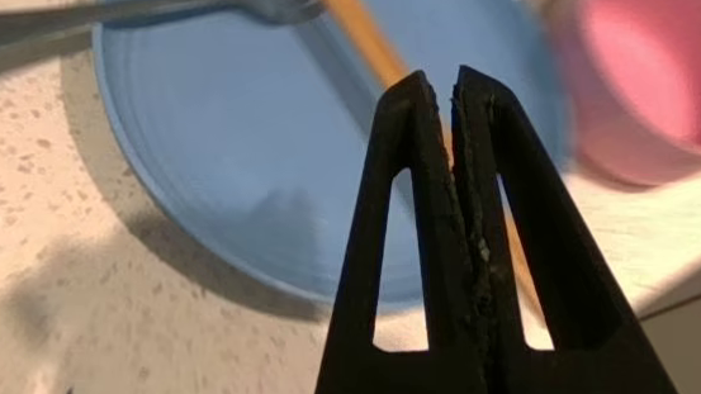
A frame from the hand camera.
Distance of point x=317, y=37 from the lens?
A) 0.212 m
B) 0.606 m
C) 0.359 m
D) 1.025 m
C)
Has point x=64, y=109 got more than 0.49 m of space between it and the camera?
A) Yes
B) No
B)
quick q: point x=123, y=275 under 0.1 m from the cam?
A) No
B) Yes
A)
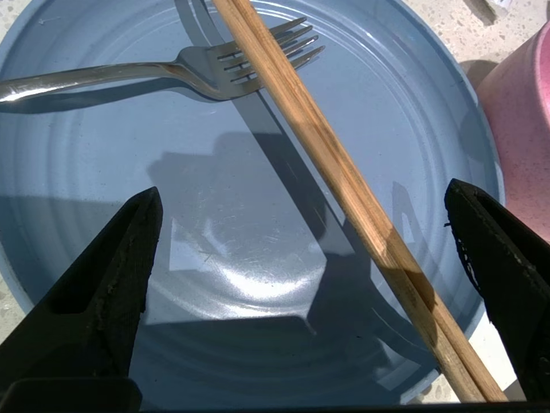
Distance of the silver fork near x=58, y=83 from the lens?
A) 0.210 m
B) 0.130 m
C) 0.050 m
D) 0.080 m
B)
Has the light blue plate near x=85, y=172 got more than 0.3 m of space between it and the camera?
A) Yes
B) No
B)
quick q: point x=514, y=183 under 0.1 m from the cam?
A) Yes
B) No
B)
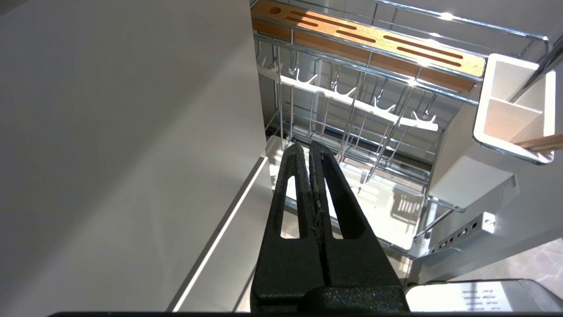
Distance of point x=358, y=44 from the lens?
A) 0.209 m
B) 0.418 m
B)
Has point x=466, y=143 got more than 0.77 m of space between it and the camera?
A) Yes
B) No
B)
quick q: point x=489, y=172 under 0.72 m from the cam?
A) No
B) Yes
B)
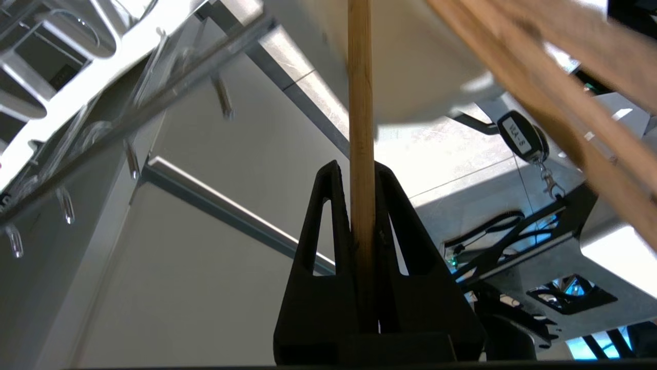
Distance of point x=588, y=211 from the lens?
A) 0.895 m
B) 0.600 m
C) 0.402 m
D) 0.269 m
D)
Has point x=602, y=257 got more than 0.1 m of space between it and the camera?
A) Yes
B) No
A)
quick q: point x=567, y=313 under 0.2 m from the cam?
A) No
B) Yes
A)
